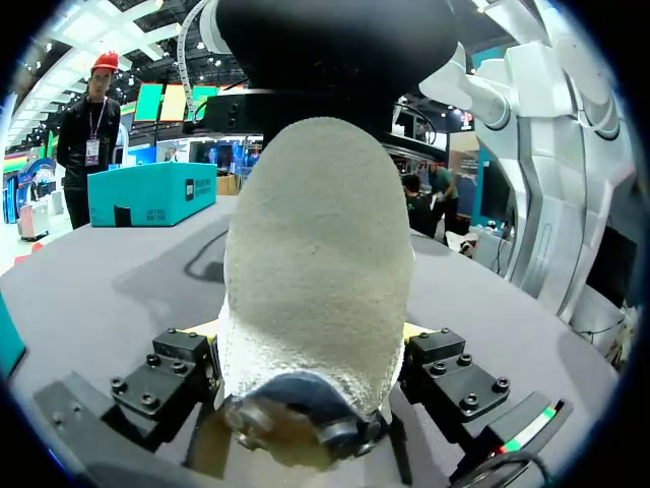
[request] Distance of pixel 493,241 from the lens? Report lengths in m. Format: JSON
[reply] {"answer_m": 0.857}
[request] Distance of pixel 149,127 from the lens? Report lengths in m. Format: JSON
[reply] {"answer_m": 3.752}
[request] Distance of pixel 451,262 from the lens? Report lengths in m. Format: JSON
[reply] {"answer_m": 0.340}
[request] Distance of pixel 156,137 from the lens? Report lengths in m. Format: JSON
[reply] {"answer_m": 3.907}
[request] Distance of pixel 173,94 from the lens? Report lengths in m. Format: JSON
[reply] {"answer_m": 3.689}
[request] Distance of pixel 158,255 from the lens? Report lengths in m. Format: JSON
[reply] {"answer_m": 0.251}
